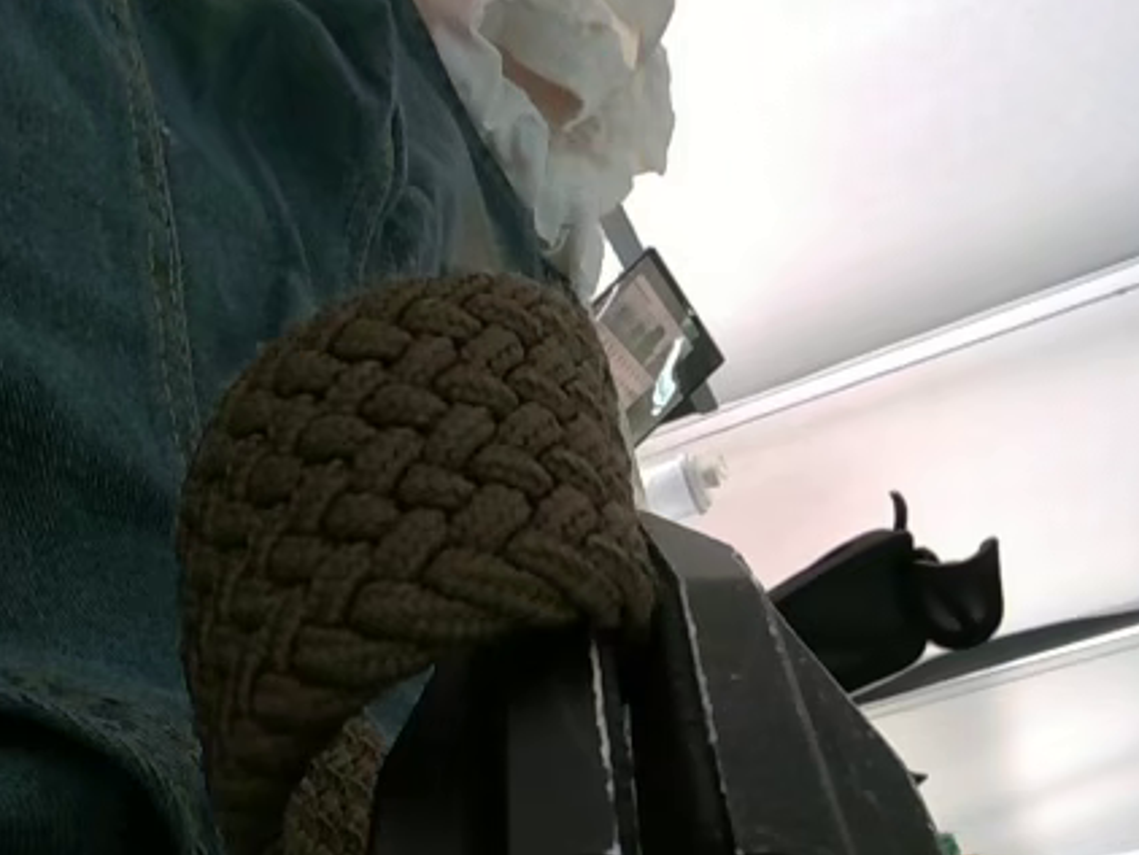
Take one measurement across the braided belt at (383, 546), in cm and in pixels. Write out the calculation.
Real size ≈ 4.5 cm
Opposite edges: (195, 716), (601, 352)
Apparent size = √((601 − 195)² + (716 − 352)²) = 545 px
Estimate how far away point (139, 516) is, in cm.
16.5
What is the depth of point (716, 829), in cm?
6.1
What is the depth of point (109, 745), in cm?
12.7
